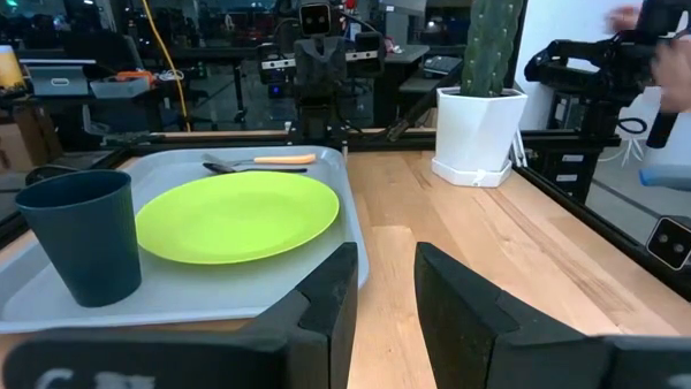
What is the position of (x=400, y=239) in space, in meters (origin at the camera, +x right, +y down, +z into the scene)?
(0.064, 0.053, 0.437)

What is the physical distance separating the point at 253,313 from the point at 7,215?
39.4cm

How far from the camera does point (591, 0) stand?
6.752 ft

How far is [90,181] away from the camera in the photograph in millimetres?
340

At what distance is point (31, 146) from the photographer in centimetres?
261.7

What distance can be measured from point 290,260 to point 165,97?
7.243ft

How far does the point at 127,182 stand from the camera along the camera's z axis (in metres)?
0.334

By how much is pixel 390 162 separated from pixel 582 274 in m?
0.373

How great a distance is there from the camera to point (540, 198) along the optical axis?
21.21 inches

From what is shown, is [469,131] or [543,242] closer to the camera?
[543,242]

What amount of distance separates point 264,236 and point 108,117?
2.421 meters

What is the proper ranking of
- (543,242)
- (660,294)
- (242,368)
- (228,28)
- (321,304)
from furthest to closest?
1. (228,28)
2. (543,242)
3. (660,294)
4. (321,304)
5. (242,368)

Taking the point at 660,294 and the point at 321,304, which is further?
the point at 660,294

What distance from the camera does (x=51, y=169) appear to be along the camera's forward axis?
567 mm

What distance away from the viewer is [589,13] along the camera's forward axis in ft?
6.837

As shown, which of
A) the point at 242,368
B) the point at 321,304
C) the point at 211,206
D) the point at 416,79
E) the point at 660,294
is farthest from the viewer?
the point at 416,79

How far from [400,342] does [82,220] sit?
0.879ft

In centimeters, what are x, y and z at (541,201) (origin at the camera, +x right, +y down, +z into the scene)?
(28.1, 1.1, 52.7)

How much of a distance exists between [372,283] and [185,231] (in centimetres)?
23.5

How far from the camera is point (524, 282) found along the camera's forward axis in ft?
1.190

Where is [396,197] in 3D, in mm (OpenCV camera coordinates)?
(75, 4, 546)

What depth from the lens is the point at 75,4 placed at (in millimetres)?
2889
